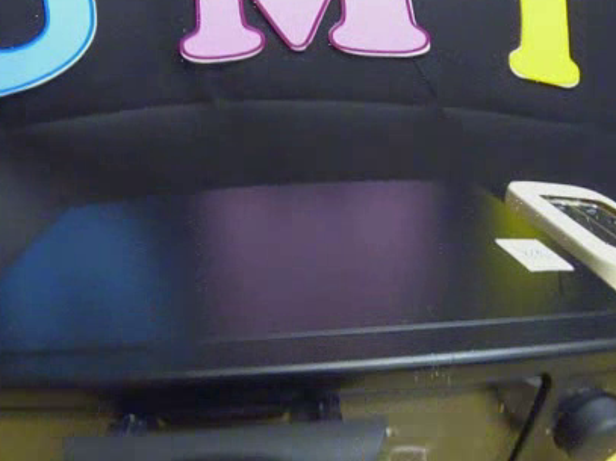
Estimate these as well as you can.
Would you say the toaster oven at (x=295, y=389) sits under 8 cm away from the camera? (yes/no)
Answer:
no
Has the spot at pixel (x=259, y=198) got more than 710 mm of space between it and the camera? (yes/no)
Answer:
no
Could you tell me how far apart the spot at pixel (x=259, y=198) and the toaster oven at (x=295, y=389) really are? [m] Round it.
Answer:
My estimate is 0.20 m.
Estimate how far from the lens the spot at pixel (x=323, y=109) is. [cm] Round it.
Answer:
Depth: 70 cm.
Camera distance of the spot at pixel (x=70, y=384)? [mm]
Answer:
142 mm or so.
